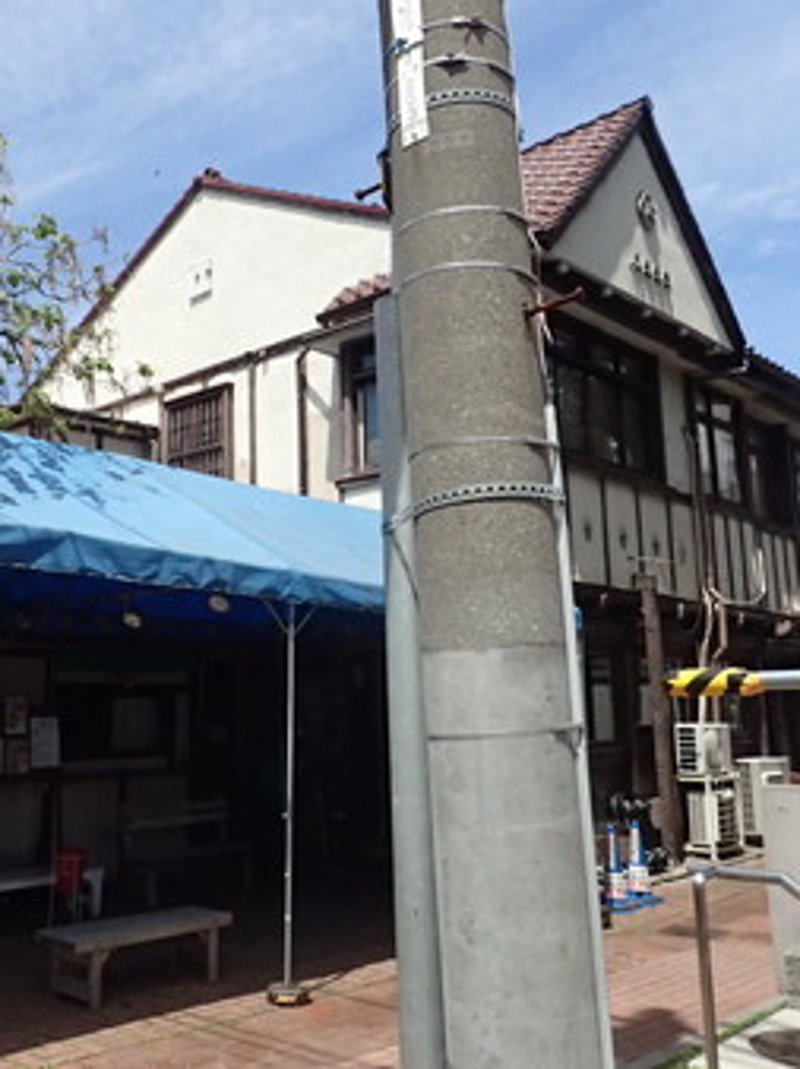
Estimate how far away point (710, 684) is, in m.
3.983
